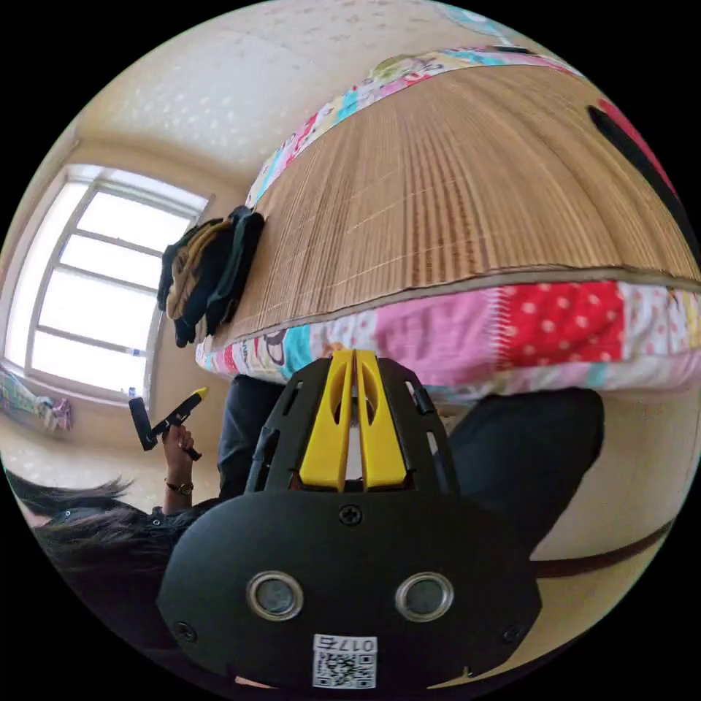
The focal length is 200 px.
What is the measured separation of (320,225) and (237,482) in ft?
1.988

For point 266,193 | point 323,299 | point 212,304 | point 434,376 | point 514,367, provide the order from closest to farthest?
1. point 514,367
2. point 434,376
3. point 323,299
4. point 212,304
5. point 266,193

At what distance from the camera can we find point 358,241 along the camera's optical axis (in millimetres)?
278

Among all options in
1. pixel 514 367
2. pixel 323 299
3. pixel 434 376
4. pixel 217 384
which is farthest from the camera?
pixel 217 384

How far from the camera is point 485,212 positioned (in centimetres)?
15.8

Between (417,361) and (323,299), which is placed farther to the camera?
(323,299)

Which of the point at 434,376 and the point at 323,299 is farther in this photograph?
the point at 323,299

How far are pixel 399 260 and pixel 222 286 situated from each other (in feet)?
1.906

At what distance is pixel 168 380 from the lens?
1.259 m

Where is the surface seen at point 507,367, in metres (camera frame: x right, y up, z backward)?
(0.140, -0.010, -0.149)

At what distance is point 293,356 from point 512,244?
13.19 inches

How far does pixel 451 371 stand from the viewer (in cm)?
18.3

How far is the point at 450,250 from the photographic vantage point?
18.0 centimetres

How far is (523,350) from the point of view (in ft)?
0.445

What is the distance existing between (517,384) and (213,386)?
1943mm

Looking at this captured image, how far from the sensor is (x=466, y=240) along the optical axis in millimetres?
169

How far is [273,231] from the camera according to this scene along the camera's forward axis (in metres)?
0.558

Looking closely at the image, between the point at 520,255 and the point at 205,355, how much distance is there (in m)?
1.124

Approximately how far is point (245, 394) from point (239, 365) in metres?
0.090

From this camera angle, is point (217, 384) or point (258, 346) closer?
point (258, 346)

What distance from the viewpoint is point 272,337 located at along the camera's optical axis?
0.389 meters

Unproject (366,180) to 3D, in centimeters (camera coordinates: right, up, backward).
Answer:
(3.2, 33.4, -30.2)

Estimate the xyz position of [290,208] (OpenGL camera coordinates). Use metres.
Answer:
(-0.184, 0.456, -0.516)
